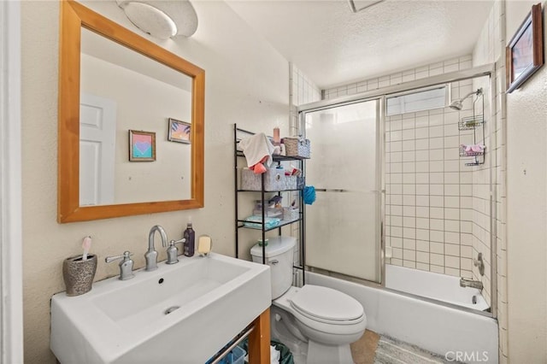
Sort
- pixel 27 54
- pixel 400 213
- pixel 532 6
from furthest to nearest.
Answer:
pixel 400 213, pixel 532 6, pixel 27 54

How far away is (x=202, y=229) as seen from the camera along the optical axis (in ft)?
4.14

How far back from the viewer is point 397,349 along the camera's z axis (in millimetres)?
1603

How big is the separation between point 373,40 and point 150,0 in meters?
1.63

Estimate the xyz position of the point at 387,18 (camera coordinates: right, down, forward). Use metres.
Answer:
(0.79, -1.13, 1.55)

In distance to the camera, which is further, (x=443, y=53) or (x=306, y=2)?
(x=443, y=53)

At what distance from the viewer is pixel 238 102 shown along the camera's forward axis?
1.52 m

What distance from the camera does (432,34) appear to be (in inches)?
68.6

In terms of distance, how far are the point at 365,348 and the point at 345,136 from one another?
168 centimetres

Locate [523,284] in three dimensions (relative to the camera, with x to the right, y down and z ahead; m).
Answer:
(1.22, 0.50, 1.10)

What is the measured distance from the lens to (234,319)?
0.79 m

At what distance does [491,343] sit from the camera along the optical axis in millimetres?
1405

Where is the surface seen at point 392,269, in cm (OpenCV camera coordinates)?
(126, 92, 237)

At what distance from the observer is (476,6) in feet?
4.79

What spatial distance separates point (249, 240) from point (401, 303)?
126 cm

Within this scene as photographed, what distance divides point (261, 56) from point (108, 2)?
109cm

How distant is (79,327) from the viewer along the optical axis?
0.59 m

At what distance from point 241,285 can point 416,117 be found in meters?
2.46

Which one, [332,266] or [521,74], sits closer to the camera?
[521,74]

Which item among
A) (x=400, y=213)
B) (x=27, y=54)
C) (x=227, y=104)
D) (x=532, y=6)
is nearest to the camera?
(x=27, y=54)

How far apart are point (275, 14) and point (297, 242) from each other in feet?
6.20

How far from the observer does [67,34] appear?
0.78m

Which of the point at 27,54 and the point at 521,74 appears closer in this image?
the point at 27,54
